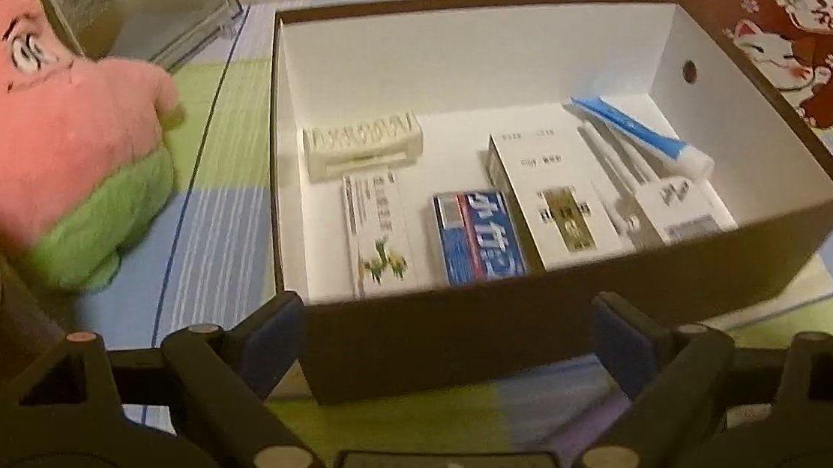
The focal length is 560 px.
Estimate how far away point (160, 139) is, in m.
0.360
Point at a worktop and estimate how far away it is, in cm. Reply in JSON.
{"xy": [224, 229], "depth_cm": 38.7}
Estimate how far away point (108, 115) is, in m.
0.299
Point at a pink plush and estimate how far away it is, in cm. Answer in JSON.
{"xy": [52, 109], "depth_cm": 27.1}
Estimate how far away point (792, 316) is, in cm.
35.7
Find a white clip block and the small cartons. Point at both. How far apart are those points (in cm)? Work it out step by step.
White clip block: pixel (363, 146), depth ≈ 39.7 cm
Small cartons: pixel (479, 232), depth ≈ 36.1 cm
Gap in the image plane ≈ 9.9 cm
Depth gap = 39.7 − 36.1 = 3.6 cm
Total distance = √(gap in the image plane² + depth gap²) = √(9.9² + 3.6²) = 10.5 cm
